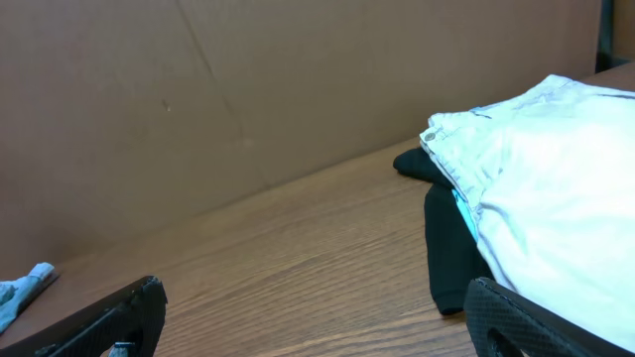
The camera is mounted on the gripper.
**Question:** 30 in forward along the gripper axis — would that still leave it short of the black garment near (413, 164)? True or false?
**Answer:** False.

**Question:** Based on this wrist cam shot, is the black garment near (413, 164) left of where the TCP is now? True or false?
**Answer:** False.

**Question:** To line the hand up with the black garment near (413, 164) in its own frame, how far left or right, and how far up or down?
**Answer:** 5.8 in to the right, then 4.5 in down.

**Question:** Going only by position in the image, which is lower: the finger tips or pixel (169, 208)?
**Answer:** The finger tips.

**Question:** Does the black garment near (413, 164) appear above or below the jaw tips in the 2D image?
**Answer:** Above.

